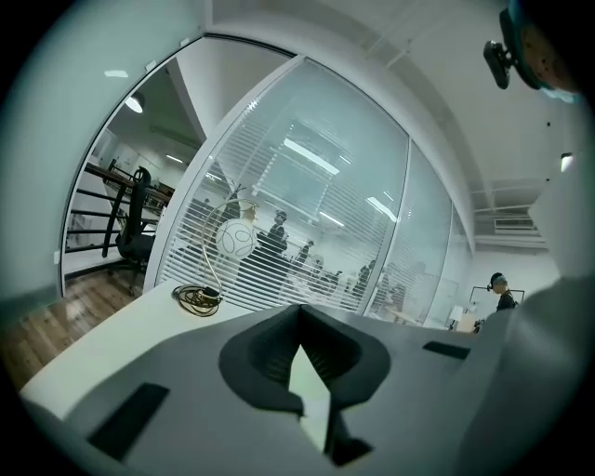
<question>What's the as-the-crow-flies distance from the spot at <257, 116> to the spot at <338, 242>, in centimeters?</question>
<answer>72.8 centimeters</answer>
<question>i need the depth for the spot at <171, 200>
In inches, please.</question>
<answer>Maybe 16.6 inches.</answer>
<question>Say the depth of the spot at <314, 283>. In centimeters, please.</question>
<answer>Roughly 64.6 centimeters.</answer>
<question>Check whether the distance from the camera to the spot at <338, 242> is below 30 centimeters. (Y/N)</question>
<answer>N</answer>
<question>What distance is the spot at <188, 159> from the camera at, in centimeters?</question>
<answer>Maybe 386.4 centimeters.</answer>
